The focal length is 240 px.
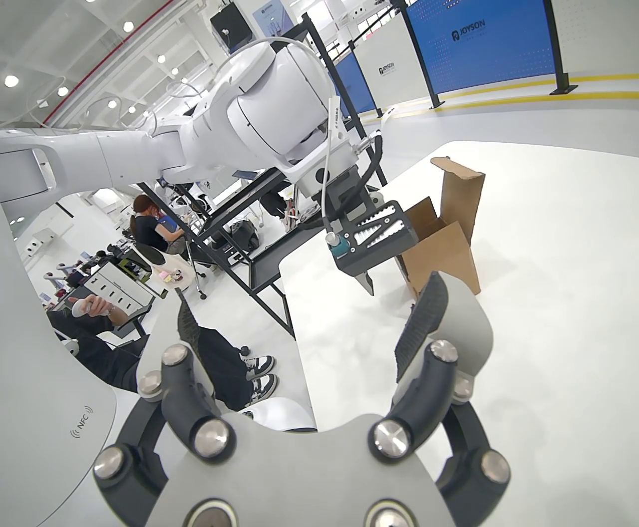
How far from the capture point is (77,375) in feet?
1.017

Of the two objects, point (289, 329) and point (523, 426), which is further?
point (289, 329)

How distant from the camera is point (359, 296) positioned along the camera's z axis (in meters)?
0.419

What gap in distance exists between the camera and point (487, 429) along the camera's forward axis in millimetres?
206

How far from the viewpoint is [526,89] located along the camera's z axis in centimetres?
172.2

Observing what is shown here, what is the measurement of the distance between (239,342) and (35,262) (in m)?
3.658

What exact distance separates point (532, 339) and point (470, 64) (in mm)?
2826

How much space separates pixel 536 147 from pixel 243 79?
1.800 ft

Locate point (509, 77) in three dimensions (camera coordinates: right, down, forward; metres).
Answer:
(1.673, -1.511, 1.762)

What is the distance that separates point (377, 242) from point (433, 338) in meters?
0.115

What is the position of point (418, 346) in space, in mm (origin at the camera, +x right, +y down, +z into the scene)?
(39, 30, 84)

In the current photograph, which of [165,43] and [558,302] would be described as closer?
[558,302]

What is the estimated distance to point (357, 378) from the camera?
1.033ft

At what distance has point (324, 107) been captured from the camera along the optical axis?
22.8cm

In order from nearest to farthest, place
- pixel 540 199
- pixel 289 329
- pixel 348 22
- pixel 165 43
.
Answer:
pixel 540 199
pixel 289 329
pixel 348 22
pixel 165 43

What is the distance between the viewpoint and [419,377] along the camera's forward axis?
0.070m

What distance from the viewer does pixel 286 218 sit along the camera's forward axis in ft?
7.402

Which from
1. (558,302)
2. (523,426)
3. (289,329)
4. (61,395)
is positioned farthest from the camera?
(289,329)

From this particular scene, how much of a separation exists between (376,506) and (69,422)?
391 millimetres

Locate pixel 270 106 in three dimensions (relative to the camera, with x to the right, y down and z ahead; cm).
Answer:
(-3.4, -14.8, 22.5)

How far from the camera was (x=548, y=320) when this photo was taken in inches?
9.22

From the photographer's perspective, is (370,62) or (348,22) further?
(348,22)

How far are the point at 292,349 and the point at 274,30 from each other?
4122 mm
